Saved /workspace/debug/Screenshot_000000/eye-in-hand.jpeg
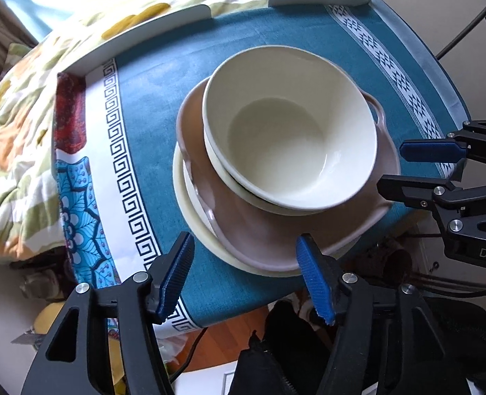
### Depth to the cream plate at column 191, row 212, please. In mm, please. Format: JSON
{"answer_mm": 180}

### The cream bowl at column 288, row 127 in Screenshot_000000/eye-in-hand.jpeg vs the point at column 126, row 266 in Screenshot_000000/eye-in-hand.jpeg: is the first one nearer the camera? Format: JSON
{"answer": true}

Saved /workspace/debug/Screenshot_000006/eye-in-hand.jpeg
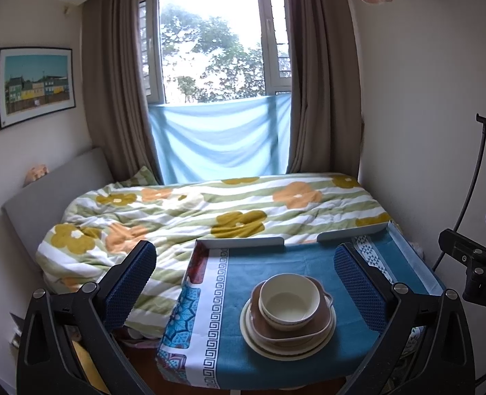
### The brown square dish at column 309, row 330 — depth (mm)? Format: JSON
{"answer_mm": 323}

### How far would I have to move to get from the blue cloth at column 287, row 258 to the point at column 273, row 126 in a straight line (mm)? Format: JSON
{"answer_mm": 1297}

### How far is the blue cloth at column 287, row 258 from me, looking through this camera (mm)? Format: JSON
{"answer_mm": 621}

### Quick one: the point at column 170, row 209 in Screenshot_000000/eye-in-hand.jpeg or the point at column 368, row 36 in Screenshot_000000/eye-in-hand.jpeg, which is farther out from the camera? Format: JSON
{"answer": "point at column 368, row 36 in Screenshot_000000/eye-in-hand.jpeg"}

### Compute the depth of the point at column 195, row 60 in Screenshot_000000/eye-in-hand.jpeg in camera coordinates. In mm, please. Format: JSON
{"answer_mm": 252}

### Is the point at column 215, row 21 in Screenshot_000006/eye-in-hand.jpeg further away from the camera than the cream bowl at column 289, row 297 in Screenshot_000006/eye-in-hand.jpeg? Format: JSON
{"answer": true}

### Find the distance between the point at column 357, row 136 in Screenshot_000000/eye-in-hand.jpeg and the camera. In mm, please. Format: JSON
{"answer_mm": 131}

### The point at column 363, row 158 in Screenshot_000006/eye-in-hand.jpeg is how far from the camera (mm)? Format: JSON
{"answer_mm": 1460}

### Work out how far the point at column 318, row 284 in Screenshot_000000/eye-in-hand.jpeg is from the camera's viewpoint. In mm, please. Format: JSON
{"answer_mm": 79}

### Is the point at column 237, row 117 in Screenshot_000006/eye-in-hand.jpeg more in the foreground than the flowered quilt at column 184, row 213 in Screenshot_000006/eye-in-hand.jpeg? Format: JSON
{"answer": false}

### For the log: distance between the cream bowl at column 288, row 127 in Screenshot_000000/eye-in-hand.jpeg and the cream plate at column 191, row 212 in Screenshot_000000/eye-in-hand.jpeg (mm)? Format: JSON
{"answer_mm": 109}

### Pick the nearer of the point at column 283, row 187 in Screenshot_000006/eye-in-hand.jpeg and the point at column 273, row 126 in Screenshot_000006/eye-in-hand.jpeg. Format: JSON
{"answer": "point at column 283, row 187 in Screenshot_000006/eye-in-hand.jpeg"}

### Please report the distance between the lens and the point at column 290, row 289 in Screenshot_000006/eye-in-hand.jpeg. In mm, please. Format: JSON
{"answer_mm": 396}

